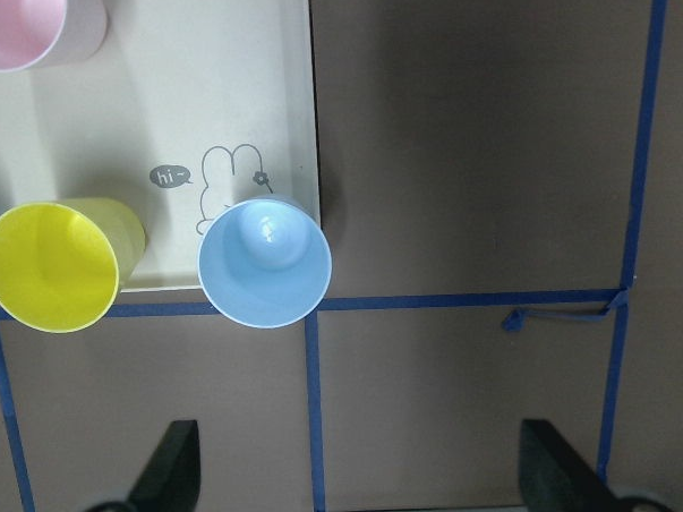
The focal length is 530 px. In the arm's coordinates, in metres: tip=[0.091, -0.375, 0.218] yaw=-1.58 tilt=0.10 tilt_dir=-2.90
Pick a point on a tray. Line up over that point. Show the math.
Tray: at (186, 120)
Going straight down, the gripper lands at: (334, 254)
Error right in the image ≈ -0.100 m
Error up in the image ≈ 0.098 m
Image right, in the arm's axes = (cos(yaw), sin(yaw)) = (cos(-1.58), sin(-1.58)) = (-0.009, -1.000)
Image up, in the arm's axes = (-sin(yaw), cos(yaw)) = (1.000, -0.009)
Move = error right × image right + error up × image up = -0.100 × (-0.009, -1.000) + 0.098 × (1.000, -0.009) = (0.099, 0.099) m
Target = tip + move = (0.091, -0.375) + (0.099, 0.099) = (0.190, -0.276) m
Distance to move = √(0.099² + 0.099²) = 0.140 m
Lined up already (within 0.02 m)? 0.140 ≥ 0.02, so no
